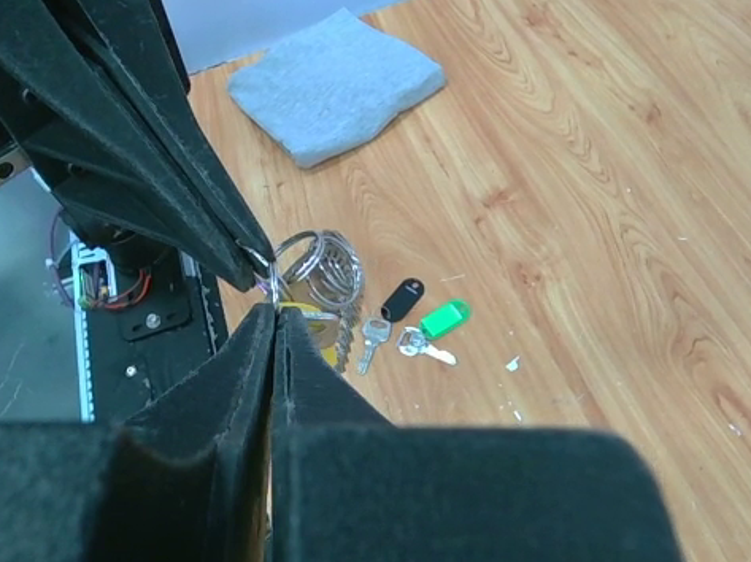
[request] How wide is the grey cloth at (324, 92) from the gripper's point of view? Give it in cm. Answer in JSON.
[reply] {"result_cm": 19.1}
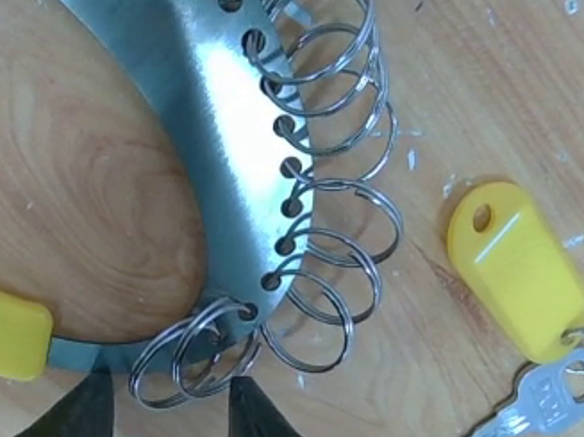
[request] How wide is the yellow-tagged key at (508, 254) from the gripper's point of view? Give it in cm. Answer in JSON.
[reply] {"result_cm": 2.2}
